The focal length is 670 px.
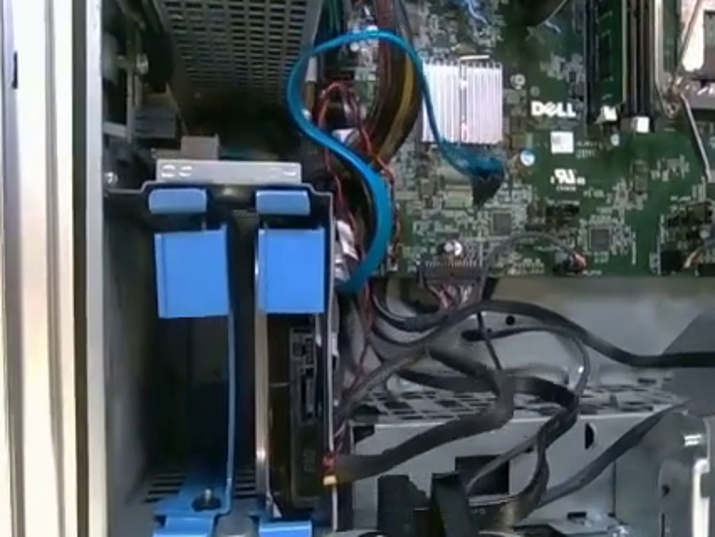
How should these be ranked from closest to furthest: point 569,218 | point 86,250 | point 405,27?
point 86,250 → point 405,27 → point 569,218

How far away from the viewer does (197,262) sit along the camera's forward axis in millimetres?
205

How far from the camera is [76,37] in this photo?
193 millimetres

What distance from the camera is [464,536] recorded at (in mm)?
116

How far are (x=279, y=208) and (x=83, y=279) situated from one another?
2.38 inches

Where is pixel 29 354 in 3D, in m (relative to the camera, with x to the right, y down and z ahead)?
(-0.169, 0.045, 0.342)

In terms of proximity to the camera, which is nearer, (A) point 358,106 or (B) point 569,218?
(A) point 358,106

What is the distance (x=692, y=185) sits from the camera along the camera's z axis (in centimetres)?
38.5

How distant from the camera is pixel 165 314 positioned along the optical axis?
0.202 meters

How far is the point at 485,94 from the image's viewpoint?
1.174 ft

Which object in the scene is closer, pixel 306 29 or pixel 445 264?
pixel 306 29

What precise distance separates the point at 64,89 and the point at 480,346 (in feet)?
0.855

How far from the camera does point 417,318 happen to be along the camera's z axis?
35.0 cm

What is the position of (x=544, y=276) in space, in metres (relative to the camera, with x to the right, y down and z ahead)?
(0.104, 0.004, 0.367)

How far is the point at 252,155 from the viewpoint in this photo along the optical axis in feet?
1.113

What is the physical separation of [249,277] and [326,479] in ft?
0.232

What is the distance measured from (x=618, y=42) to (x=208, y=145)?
0.744 feet

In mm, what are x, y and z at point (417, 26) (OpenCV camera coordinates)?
(32, -129, 359)

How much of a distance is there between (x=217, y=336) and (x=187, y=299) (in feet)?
0.472

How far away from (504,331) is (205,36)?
0.223m

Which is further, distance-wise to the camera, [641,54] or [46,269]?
[641,54]

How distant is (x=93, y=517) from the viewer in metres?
0.188

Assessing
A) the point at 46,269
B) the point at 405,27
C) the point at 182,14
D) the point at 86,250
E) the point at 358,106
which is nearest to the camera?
the point at 86,250
